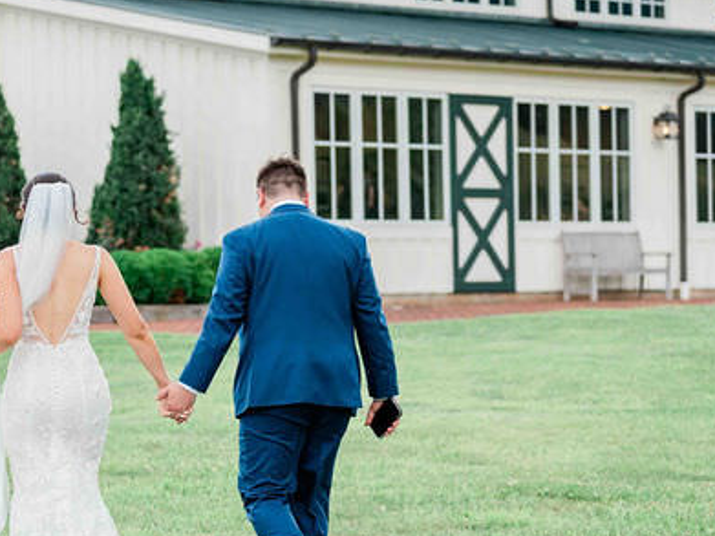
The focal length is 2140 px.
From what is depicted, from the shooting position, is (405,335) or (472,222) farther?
(472,222)

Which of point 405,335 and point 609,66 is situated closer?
point 405,335

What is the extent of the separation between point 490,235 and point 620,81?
3269 millimetres

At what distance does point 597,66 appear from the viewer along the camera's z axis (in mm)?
29870

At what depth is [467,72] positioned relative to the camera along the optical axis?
28.9 meters

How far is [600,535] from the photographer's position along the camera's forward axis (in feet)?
30.5

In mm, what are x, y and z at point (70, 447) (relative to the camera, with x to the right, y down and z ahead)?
(-941, 588, 6972)

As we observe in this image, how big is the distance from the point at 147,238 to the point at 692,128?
928 centimetres

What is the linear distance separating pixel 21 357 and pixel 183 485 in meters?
4.36

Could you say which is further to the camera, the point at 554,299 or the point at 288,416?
the point at 554,299

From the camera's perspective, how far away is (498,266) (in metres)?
29.4

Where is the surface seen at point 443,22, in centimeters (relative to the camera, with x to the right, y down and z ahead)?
(125, -361, 3206)

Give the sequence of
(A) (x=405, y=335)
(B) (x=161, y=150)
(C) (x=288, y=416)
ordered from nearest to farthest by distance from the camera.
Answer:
(C) (x=288, y=416), (A) (x=405, y=335), (B) (x=161, y=150)

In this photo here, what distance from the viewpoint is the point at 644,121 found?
102ft

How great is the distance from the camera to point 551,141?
30.1 metres

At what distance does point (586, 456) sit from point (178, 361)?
7.11 m

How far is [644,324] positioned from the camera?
880 inches

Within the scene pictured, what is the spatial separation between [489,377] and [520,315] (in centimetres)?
665

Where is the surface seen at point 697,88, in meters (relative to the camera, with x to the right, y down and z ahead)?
(4.84, -2.55, 31.42)

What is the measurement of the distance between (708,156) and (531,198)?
341 cm

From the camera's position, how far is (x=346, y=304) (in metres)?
7.54

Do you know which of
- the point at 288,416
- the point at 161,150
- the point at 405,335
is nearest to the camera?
the point at 288,416

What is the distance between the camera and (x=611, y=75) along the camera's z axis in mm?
30667
